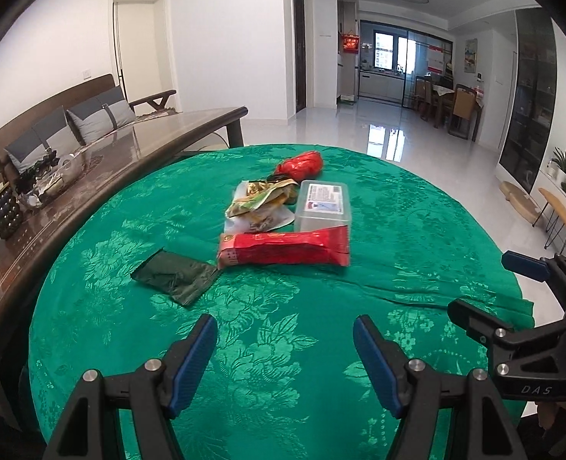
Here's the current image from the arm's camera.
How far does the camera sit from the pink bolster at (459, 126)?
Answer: not in frame
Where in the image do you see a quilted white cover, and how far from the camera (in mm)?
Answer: quilted white cover not found
